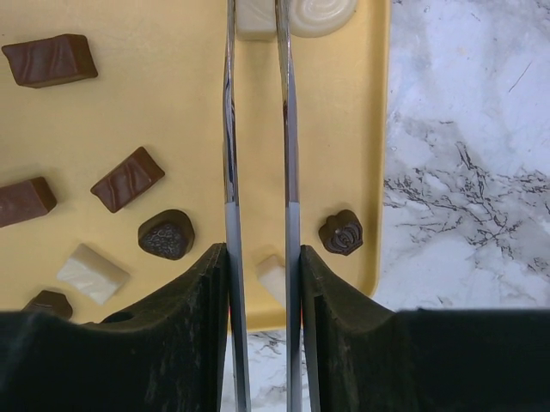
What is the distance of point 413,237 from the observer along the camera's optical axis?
22.7cm

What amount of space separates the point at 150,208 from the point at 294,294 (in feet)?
0.39

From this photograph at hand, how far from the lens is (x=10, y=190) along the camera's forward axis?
0.589 ft

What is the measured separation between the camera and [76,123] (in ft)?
0.61

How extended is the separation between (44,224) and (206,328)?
6.36 inches

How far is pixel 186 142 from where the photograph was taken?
193 mm

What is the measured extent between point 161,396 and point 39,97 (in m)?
0.18

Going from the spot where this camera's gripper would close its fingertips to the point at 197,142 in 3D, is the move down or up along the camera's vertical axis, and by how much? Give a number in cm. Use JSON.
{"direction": "up", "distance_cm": 5.7}

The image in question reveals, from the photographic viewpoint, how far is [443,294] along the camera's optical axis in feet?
0.80

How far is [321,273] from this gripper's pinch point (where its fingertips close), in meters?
0.05

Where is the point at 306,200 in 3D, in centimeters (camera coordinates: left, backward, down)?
(-1.8, -21.0, -0.5)

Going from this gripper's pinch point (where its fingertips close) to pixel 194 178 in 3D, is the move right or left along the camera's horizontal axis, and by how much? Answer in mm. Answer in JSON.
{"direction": "left", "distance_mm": 44}

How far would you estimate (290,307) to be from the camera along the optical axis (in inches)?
4.99

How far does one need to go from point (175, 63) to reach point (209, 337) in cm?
14.4

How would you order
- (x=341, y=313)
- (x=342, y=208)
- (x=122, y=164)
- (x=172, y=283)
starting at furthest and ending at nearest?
(x=342, y=208), (x=122, y=164), (x=172, y=283), (x=341, y=313)

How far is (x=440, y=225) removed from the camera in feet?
0.74

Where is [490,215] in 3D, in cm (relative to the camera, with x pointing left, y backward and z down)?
(-14.3, -22.5, 0.4)

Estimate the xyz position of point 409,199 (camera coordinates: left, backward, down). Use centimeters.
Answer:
(-8.5, -21.8, -0.6)

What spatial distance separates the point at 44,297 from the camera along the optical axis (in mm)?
213

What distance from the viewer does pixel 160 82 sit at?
0.596 feet

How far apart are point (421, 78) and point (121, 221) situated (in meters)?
0.20

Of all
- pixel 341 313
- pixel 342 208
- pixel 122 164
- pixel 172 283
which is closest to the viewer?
pixel 341 313

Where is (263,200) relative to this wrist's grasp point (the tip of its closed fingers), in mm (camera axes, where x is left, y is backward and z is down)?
(3, -59, -24)

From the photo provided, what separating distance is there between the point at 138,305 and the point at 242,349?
6.1 cm

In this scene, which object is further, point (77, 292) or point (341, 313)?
point (77, 292)

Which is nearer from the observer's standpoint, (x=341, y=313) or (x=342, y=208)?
(x=341, y=313)

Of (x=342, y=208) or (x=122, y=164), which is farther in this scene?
(x=342, y=208)
